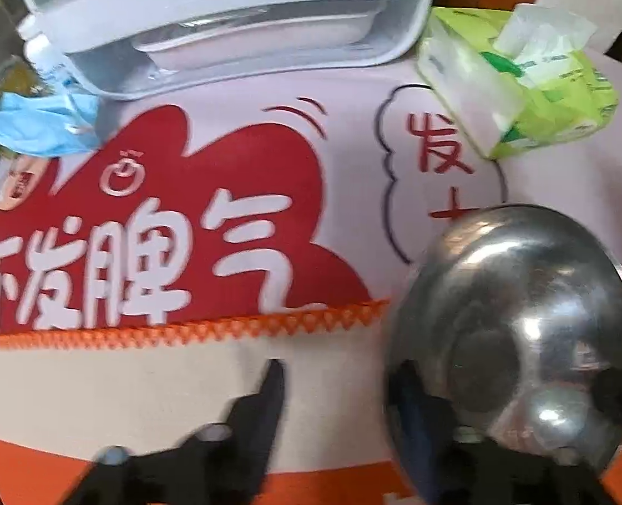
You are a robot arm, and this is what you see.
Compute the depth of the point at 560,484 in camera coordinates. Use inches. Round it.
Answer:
Roughly 2in.
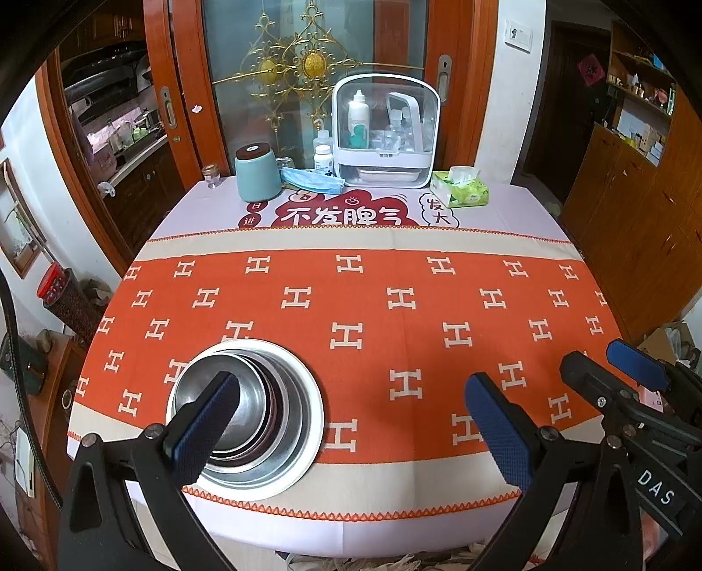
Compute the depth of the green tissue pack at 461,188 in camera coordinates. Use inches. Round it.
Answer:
Roughly 23in.
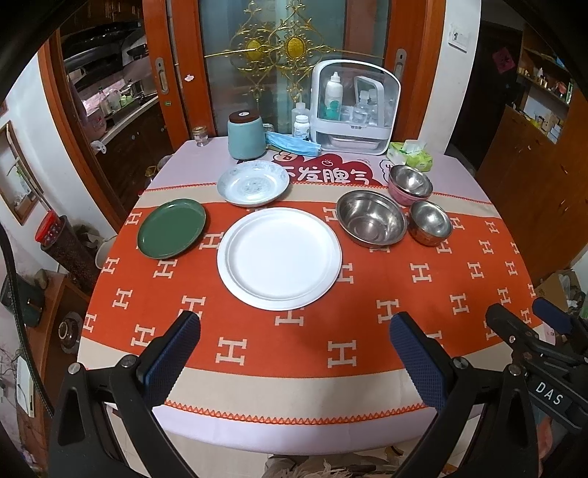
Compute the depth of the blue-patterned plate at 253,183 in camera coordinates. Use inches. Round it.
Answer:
Roughly 22in.
